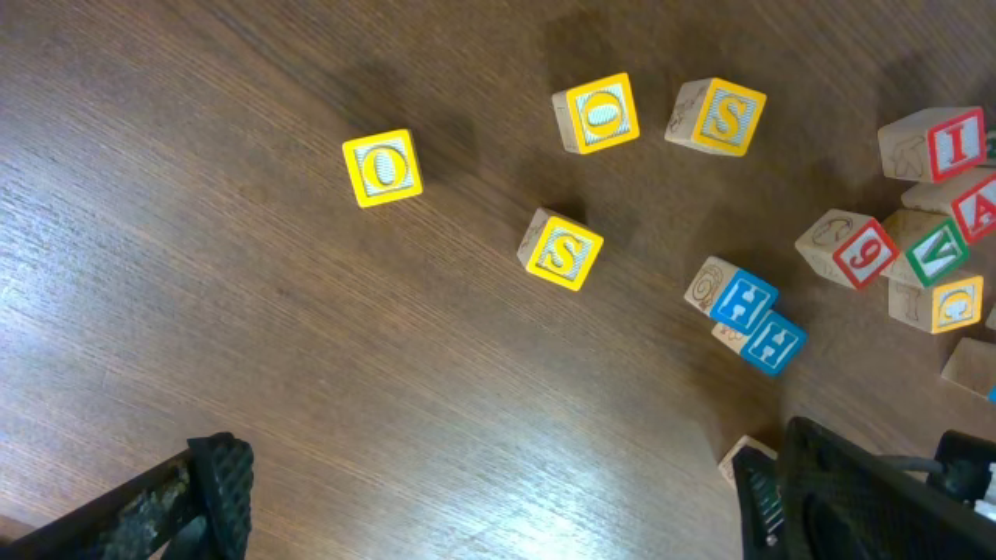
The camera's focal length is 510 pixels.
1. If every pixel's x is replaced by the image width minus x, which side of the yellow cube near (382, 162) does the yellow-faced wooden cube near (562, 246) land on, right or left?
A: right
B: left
B: left
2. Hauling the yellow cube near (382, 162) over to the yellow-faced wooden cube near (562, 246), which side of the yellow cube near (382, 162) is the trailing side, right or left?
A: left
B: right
A: left
